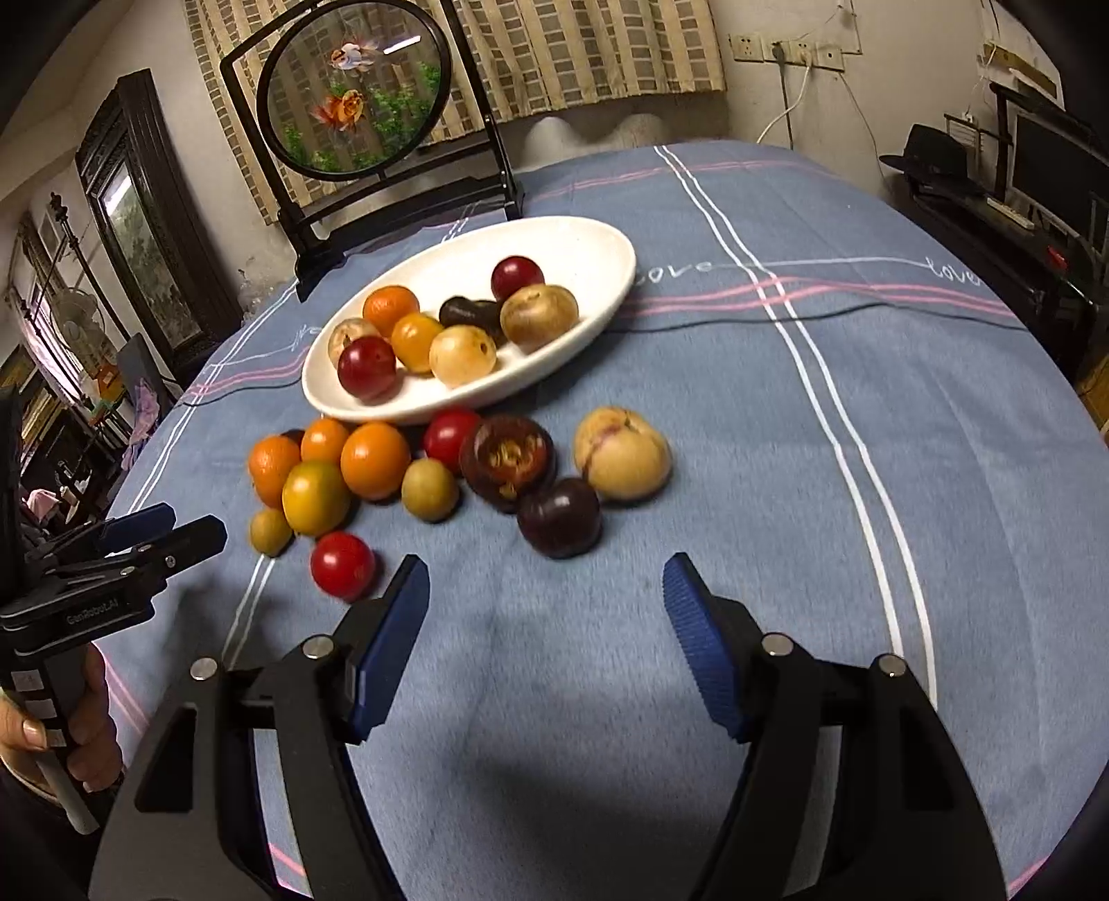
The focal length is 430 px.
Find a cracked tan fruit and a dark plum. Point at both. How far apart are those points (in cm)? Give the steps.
Cracked tan fruit: pixel (622, 453), depth ≈ 15.5 cm
Dark plum: pixel (558, 517), depth ≈ 15.3 cm
Difference in the image plane ≈ 3.3 cm
Depth difference = 15.5 - 15.3 = 0.2 cm
Straight-line distance = sqrt(difference in the image plane^2 + depth difference^2) = sqrt(3.3^2 + 0.2^2) = 3.3 cm
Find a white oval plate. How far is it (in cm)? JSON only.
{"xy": [595, 256], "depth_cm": 29.7}
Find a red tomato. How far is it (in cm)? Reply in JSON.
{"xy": [342, 565], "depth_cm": 16.0}
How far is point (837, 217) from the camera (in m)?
0.280
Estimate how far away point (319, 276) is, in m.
0.565
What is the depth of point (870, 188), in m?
0.811
